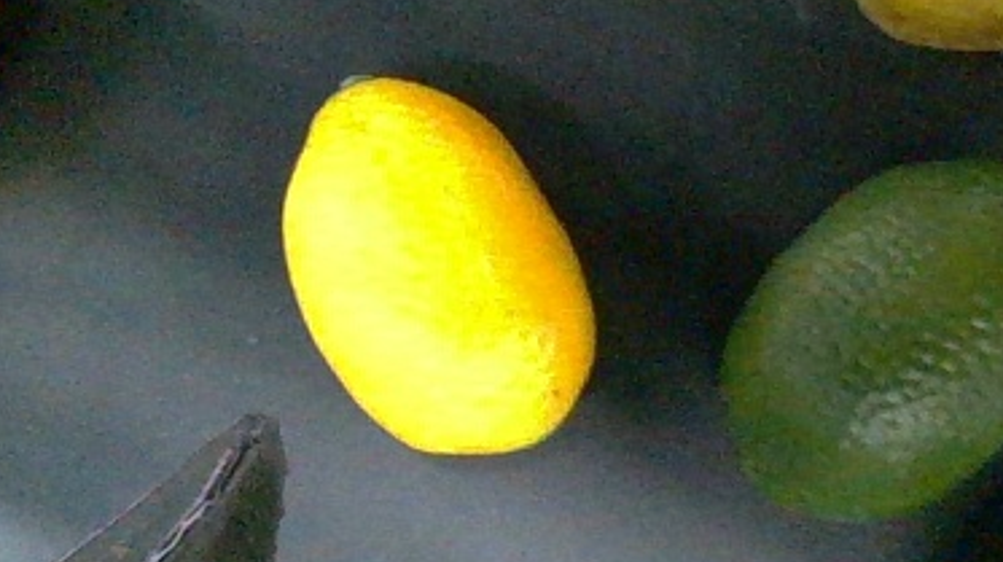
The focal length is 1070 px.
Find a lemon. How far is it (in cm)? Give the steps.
Location: (436, 272)
Edges: (328, 104), (536, 443)
Apparent span = √((536 − 328)² + (443 − 104)²) = 398 px
True span ≈ 7.8 cm
Distance from the camera = focal length × true span ÷ apparent span = 1070 × 7.8 ÷ 398 = 21.0 cm
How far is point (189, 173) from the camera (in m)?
0.246
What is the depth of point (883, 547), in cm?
22.3
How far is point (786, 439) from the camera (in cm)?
19.5
